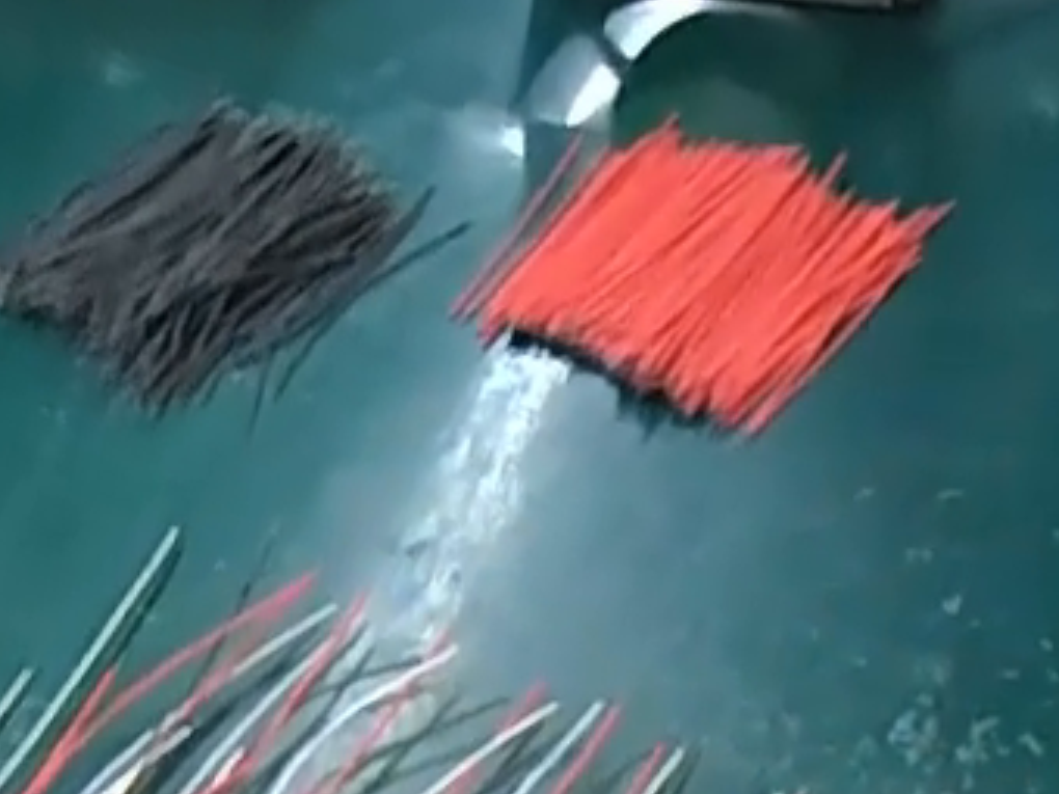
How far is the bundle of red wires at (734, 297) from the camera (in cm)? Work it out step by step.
Opposite edges: (464, 314), (944, 209)
Actual size ≈ 12.6 cm
Apparent size = √((944 − 464)² + (314 − 209)²) = 491 px
Focal length ≈ 1760 px
Distance from the camera = focal length × actual size ÷ apparent size = 1760 × 12.6 ÷ 491 = 45.2 cm
